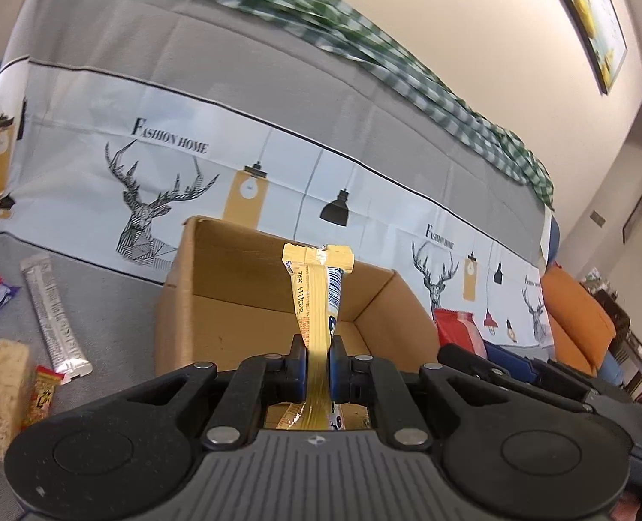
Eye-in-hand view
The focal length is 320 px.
the spot at (163, 399) camera depth (mm) = 75
the spot at (401, 58) depth estimate (mm) = 534
the silver stick packet at pixel (53, 318) distance from lens (mm) = 225
depth at the orange cushion at pixel (577, 318) (mm) = 973
Euclidean the spot at (64, 334)–the open cardboard box at pixel (208, 279) (mm) = 169
